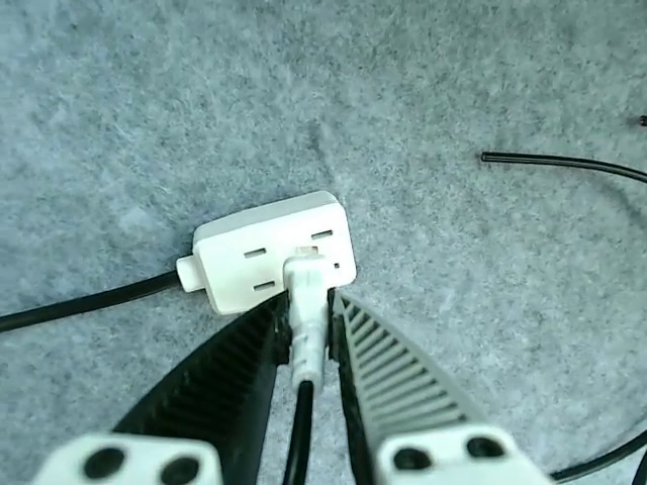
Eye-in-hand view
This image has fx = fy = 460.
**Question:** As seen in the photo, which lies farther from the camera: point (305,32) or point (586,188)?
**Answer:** Point (586,188), I'd say.

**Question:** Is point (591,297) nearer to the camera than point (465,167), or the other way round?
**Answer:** Point (465,167), it seems.

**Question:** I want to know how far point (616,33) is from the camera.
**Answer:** It's about 6.8 inches away.

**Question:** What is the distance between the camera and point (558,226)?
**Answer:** It's 7.6 inches away.

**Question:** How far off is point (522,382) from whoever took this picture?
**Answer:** 8.4 inches, roughly.

